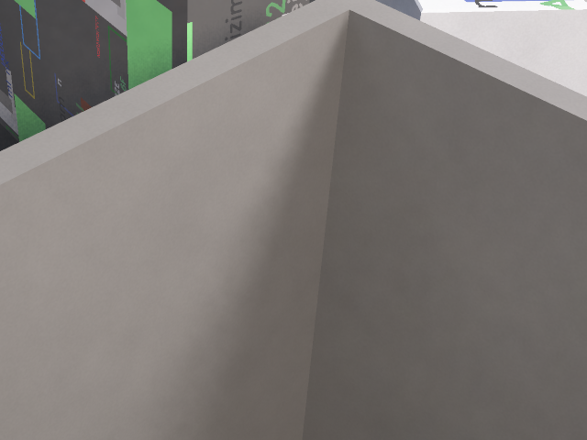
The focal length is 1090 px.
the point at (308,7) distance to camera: 0.31 m
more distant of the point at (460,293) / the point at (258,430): the point at (258,430)
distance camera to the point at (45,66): 0.55 m
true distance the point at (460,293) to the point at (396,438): 0.08 m
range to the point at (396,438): 0.38 m
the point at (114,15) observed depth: 0.47 m
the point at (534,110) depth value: 0.28 m
